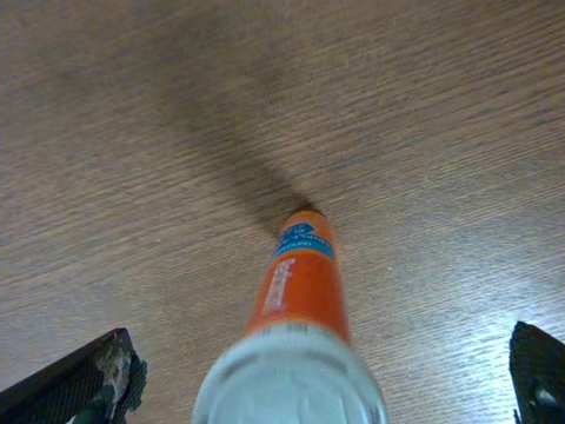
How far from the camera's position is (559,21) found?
0.166 metres

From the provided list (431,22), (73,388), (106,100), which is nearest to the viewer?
(73,388)

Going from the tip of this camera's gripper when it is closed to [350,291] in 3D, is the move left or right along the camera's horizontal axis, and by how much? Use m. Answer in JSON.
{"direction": "right", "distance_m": 0.030}

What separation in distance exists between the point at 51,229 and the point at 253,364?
0.187 metres

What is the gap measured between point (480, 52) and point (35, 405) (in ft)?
0.660

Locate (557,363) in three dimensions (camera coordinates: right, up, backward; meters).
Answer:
(0.056, -0.031, -0.073)

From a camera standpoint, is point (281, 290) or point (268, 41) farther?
point (268, 41)

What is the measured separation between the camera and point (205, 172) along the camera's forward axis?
0.195m

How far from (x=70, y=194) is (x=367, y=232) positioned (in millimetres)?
155

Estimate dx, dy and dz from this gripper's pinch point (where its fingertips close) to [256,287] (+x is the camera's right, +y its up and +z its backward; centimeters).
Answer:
(-2.0, -0.6, -11.0)

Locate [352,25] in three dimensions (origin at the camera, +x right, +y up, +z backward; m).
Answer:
(0.033, 0.087, -0.175)

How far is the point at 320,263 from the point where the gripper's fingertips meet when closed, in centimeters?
3.1

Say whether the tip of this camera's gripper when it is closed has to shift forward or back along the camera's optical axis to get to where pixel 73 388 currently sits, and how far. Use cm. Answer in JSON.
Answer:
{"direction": "back", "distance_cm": 1.9}

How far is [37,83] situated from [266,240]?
0.137m

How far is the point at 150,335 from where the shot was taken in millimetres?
216

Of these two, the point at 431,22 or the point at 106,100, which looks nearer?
the point at 431,22

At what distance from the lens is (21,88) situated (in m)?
0.195

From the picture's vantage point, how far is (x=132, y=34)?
0.607ft

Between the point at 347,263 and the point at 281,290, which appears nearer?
the point at 281,290

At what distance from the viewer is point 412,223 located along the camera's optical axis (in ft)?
0.625

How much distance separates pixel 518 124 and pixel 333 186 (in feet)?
0.309

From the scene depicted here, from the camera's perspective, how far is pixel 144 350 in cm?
21.8

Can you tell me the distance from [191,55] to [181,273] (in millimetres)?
110

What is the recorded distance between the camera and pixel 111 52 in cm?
18.8

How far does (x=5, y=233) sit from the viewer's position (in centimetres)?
21.1

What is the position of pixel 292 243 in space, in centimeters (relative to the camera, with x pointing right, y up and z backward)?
(0.4, -1.1, -13.6)

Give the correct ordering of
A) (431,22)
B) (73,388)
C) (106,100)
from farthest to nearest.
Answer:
(106,100), (431,22), (73,388)
